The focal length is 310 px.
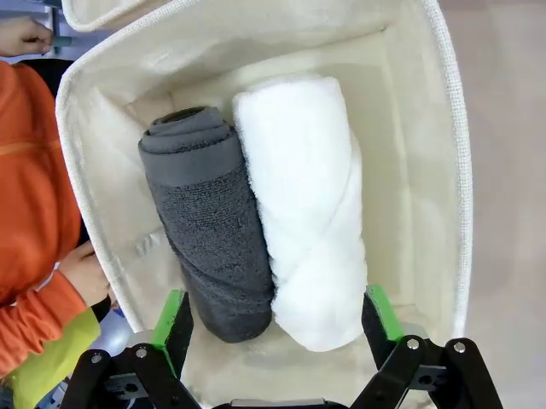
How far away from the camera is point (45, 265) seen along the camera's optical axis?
36.7 centimetres

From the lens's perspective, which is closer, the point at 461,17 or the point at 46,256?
the point at 461,17

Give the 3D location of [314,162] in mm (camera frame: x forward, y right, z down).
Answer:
(183, 26, -28)

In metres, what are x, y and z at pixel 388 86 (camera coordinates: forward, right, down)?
(0.222, 0.094, -0.099)

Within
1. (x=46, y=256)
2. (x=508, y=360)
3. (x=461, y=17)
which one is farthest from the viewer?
(x=46, y=256)

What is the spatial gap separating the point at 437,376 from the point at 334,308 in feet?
0.458

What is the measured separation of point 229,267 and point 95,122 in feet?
0.466

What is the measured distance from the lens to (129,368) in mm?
82

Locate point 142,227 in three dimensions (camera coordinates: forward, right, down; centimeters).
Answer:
(22.2, -9.8, 1.4)

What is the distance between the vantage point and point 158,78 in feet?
0.682

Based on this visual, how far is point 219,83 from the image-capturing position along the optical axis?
0.834 feet

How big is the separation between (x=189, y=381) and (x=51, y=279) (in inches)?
11.47

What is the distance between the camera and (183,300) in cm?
12.9

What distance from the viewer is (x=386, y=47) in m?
0.211

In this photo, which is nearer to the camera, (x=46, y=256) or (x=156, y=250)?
(x=156, y=250)

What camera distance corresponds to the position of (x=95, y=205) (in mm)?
185

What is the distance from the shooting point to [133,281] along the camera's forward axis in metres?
0.208

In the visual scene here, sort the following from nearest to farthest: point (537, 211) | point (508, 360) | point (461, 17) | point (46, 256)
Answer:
point (461, 17), point (537, 211), point (508, 360), point (46, 256)

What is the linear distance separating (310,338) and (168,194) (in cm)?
15.6

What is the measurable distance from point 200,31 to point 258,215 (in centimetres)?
12.8

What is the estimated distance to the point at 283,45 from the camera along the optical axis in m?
0.209

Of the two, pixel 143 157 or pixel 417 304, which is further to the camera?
pixel 417 304

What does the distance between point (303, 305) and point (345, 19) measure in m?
0.202
